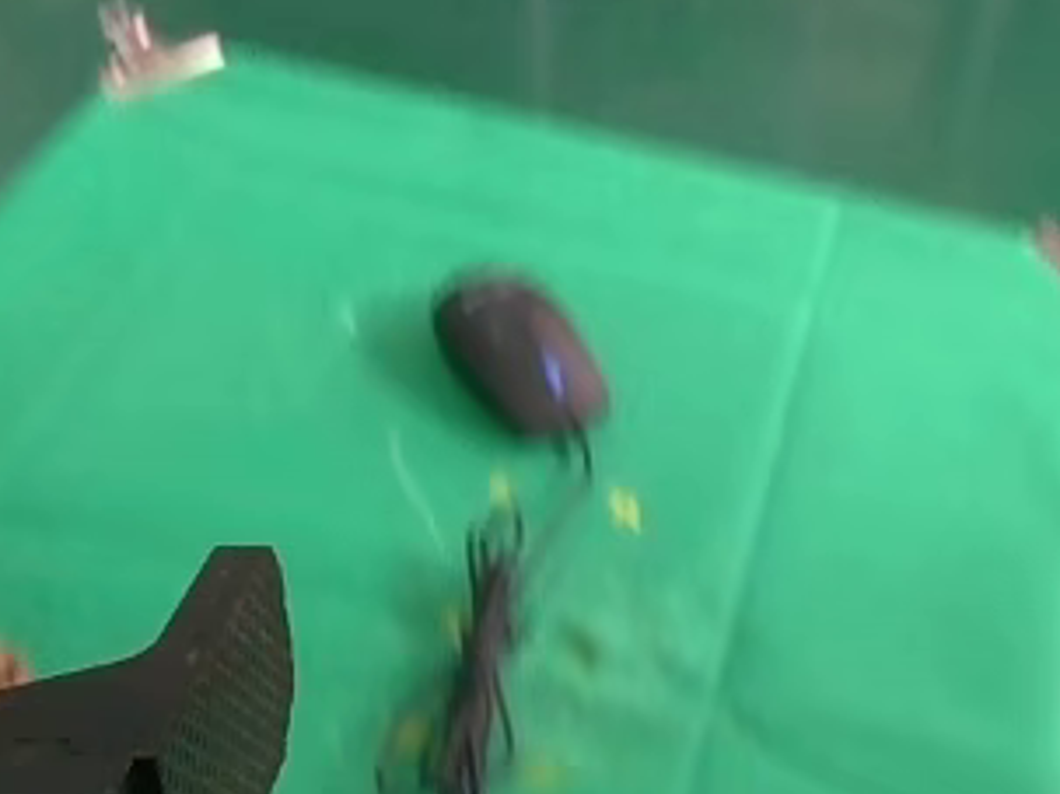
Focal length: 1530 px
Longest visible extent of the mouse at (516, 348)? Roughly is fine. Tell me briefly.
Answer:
The true length of the mouse at (516, 348), not its pixel size, is 10 centimeters.
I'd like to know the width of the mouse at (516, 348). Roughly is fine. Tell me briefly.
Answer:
The real-world width of the mouse at (516, 348) is close to 6 centimeters.
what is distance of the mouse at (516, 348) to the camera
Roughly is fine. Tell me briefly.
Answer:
From where the picture was taken, the mouse at (516, 348) is about 73 centimeters away.
